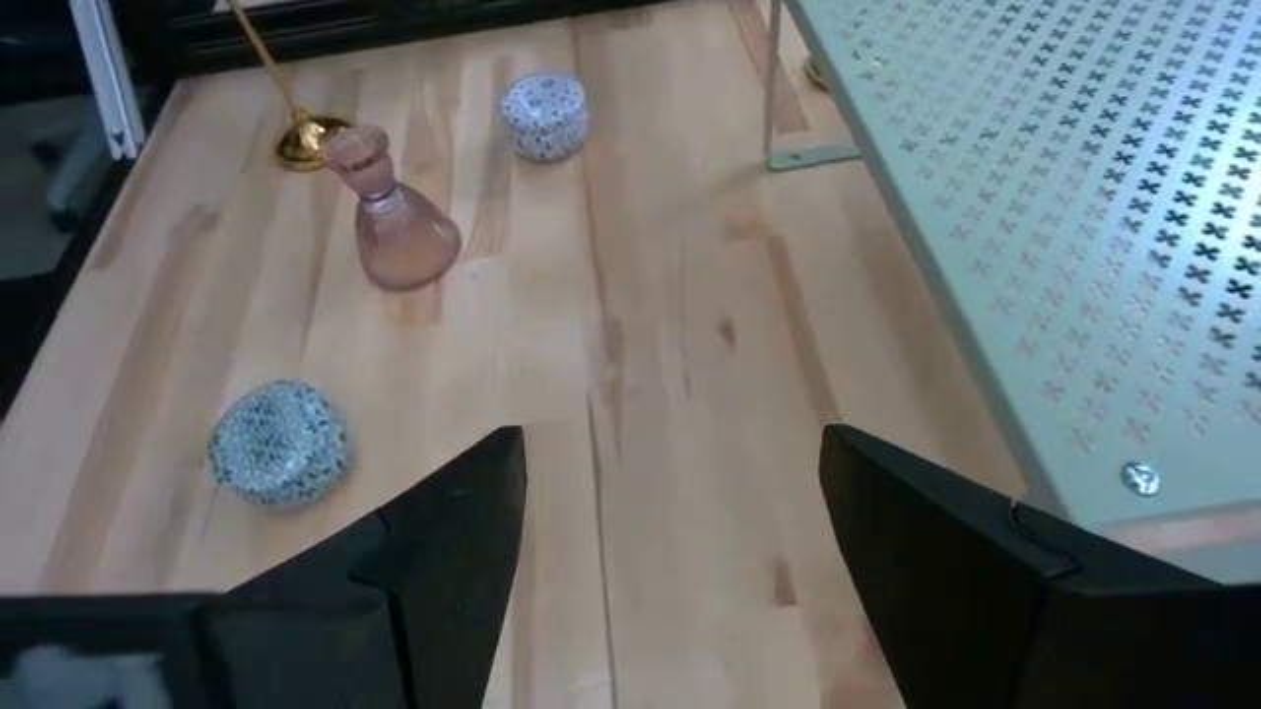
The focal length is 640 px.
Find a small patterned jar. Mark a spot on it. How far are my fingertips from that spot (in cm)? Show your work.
Where the fingertips would meet: pixel (691, 463), depth ~ 10.9 cm
Small patterned jar: pixel (544, 99), depth ~ 44.9 cm
Forward = object depth - fingertip depth = 44.9 - 10.9 = 34.0 cm
Right of the fingertips ~ -7.0 cm
Down from the fingertips ~ -19.8 cm
Straight-line distance = sqrt(forward**2 + right**2 + down**2) = sqrt(34.0**2 + (-7.0)**2 + (-19.8)**2) = 40.0 cm
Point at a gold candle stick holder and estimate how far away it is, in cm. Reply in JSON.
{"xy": [300, 148], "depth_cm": 50.6}
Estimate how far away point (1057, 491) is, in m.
0.171
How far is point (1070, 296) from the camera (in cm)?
20.3
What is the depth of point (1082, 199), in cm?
22.5
